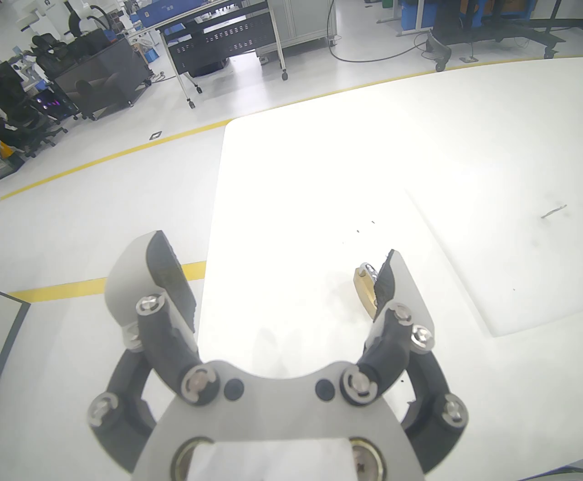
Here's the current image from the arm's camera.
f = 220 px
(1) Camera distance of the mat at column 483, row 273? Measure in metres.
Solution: 0.214
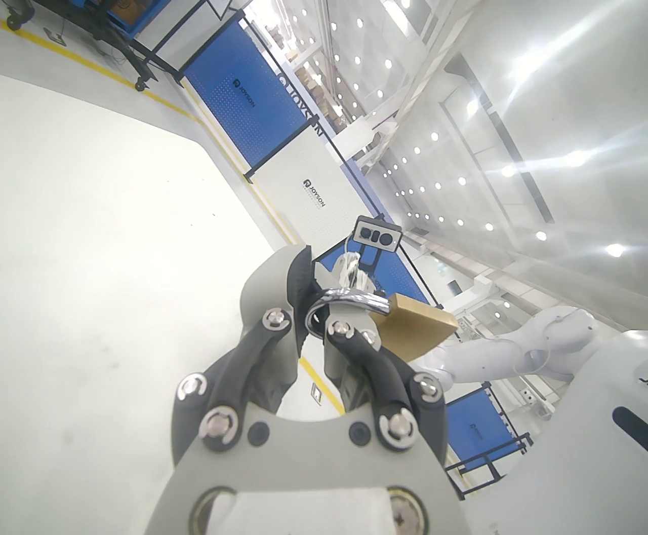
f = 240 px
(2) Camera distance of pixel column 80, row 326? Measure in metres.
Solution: 0.207
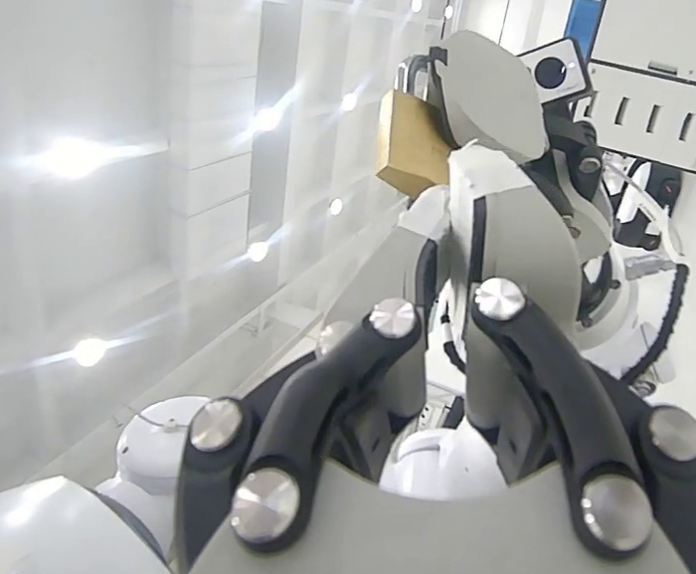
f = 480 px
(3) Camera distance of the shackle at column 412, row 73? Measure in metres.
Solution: 0.216
